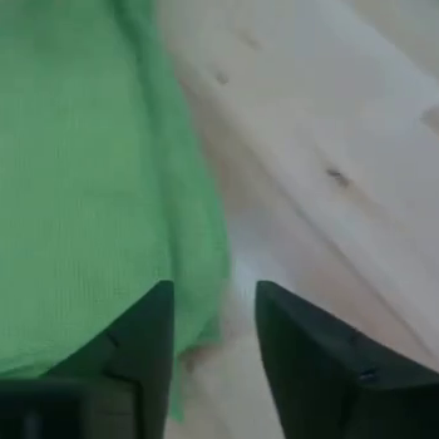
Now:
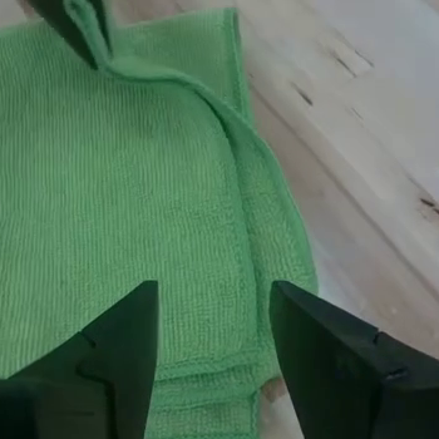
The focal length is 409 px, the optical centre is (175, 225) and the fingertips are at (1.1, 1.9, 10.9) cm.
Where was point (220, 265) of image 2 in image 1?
[139, 244]
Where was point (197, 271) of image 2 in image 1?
[116, 250]
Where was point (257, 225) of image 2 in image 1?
[175, 201]
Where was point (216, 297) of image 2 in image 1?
[135, 274]
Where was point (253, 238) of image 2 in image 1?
[171, 216]
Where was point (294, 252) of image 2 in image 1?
[209, 225]
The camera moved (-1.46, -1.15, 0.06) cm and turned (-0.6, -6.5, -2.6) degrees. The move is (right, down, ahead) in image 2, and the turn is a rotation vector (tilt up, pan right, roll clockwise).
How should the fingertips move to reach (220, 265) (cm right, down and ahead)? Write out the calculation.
Match in image 1: (139, 244)
Lens distortion: small
Corrected for the turn = (139, 244) rotated by (0.6, 6.5, 2.6) degrees = (185, 239)
Disparity in x = 185 - 220 = -35 px
Pixels from centre = 185 - 175 = 10 px
Depth = (focal length · move right - pixels from centre · move ahead) / disparity = (409 · (-1.46) - 10 · 0.06) / (-35) = (-597.14 - 0.6) / (-35) = -597.74 / (-35) = 17.1 cm
Right of the camera = (x - centre x) · depth / focal length = (220 - 175) · 17.1 / 409 = 1.9 cm
Down from the camera = (y - centre y) · depth / focal length = (265 - 225) · 17.1 / 409 = 1.7 cm
From the fingertips = (right, down, depth) - fingertips = (1.9, 1.7, 17.1) - (1.1, 1.9, 10.9) = (0.8, -0.2, 6.2) cm
Would the fingertips close on that exact spot? no
